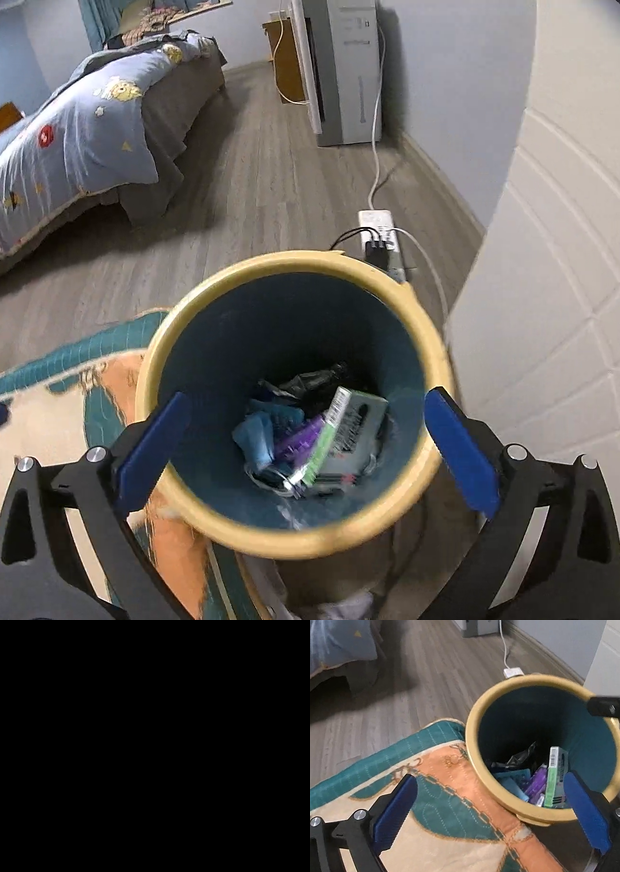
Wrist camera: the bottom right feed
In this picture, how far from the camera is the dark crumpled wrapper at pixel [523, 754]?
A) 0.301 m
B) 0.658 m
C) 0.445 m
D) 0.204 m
C

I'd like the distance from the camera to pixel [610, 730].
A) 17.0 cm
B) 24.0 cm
B

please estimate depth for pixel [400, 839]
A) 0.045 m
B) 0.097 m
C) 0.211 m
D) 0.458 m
C

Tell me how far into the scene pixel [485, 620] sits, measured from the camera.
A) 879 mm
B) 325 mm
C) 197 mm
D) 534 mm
A

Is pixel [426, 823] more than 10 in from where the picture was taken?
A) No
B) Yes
A

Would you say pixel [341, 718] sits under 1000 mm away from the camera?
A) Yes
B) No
A

